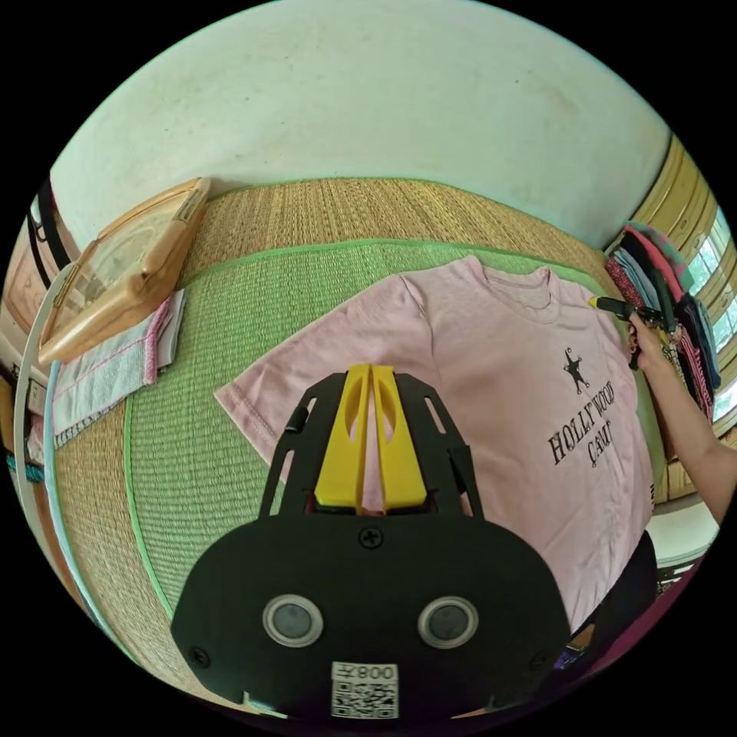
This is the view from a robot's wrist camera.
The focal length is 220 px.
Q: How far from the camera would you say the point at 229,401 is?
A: Around 21.3 cm
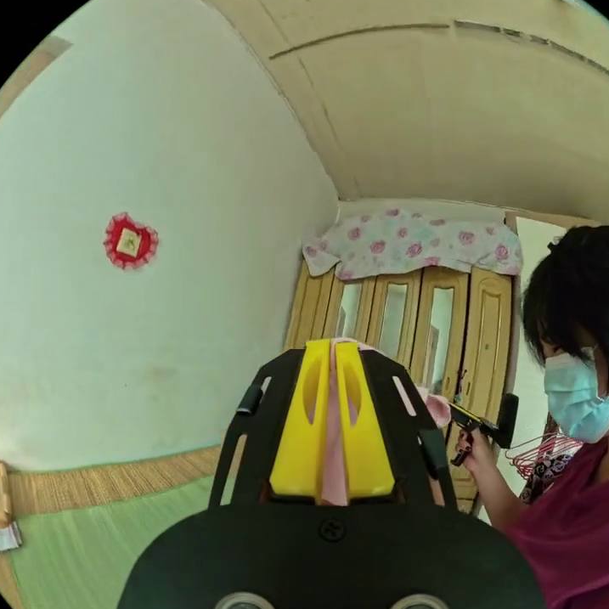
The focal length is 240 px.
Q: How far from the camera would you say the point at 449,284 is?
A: Around 259.0 cm
